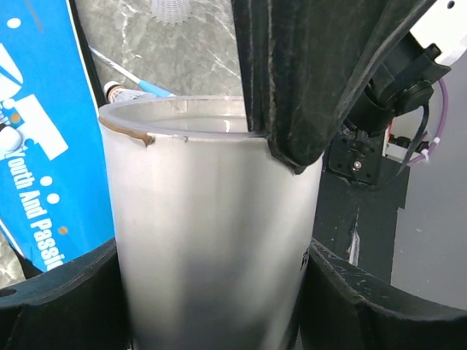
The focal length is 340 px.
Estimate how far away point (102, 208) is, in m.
0.36
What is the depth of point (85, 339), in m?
0.09
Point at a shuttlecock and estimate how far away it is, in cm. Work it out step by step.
Location: (170, 6)
Edge pixels: (151, 6), (189, 6)
Size in the image = 189 - 151 = 38 px
Actual size ~ 5.9 cm
Distance = focal length * actual size / size in the image = 340 * 5.9 / 38 = 52.8 cm
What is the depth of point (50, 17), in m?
0.43
